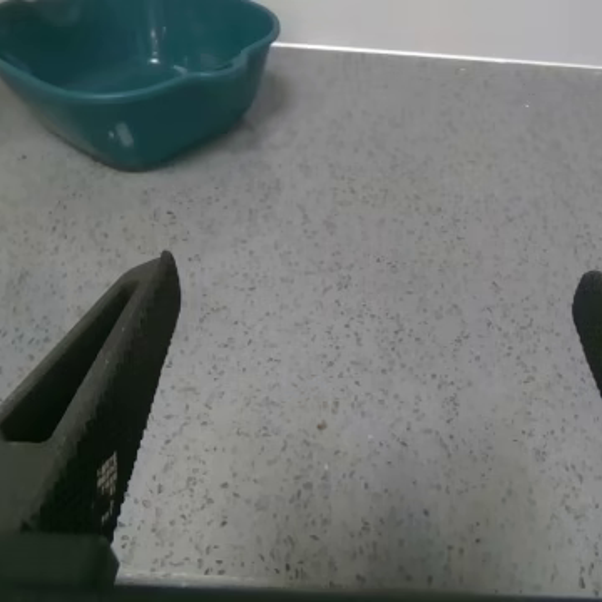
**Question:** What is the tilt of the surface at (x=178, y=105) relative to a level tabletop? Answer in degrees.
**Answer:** 73

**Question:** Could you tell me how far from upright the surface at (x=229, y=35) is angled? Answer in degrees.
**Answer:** 17

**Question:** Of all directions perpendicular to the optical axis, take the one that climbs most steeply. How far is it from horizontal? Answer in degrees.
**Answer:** 44

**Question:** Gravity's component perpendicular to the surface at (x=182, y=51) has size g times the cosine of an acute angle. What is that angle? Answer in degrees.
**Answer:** 68

